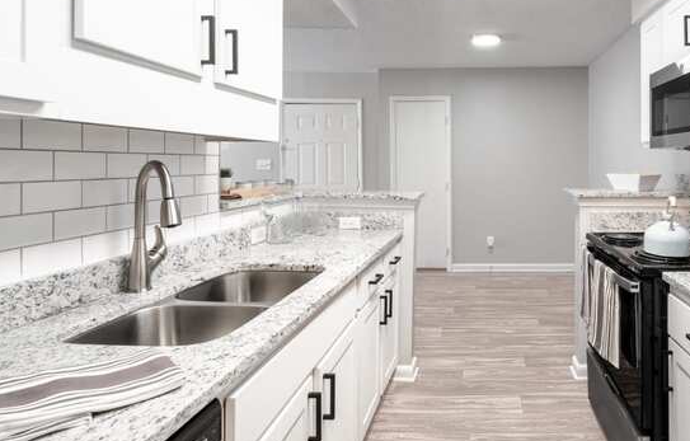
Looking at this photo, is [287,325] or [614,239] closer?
[287,325]

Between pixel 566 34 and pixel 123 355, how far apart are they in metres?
5.10

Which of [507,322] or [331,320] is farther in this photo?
[507,322]

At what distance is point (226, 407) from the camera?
3.56ft

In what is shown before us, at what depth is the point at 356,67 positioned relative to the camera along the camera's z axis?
23.4ft

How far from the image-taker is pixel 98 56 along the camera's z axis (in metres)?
1.15

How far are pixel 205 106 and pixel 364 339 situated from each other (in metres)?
1.24

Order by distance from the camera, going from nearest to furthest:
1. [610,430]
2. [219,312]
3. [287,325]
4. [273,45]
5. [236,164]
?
[287,325] → [219,312] → [273,45] → [610,430] → [236,164]

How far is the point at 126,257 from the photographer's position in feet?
5.85

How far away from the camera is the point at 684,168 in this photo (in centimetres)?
395

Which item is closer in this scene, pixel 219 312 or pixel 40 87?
pixel 40 87

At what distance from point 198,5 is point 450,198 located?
5898 millimetres

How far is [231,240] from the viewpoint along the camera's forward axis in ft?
8.37

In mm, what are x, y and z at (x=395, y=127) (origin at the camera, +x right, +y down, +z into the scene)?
(597, -1088, 7282)

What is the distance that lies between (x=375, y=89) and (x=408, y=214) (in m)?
4.10

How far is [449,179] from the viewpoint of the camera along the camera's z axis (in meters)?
7.23

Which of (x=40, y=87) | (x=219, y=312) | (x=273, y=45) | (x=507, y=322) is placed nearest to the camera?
(x=40, y=87)

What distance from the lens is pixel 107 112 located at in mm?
1177

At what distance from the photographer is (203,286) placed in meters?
1.97

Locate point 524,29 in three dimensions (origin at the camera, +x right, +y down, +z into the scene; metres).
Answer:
(1.50, -1.60, 5.17)

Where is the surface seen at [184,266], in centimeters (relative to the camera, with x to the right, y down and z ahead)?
(-54, 15, 213)

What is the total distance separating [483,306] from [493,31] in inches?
92.6

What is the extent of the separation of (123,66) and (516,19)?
13.8ft
